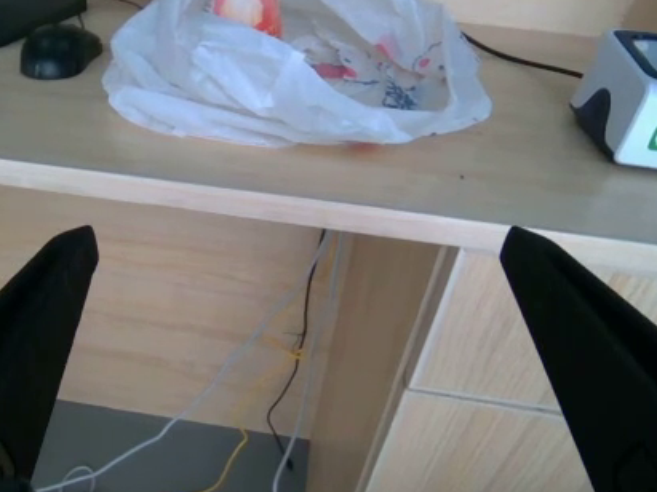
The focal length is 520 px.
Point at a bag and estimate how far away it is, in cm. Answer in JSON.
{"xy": [298, 63], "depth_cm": 27.1}
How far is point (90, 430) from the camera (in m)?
1.145
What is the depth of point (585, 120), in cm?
39.3
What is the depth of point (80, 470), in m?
1.089
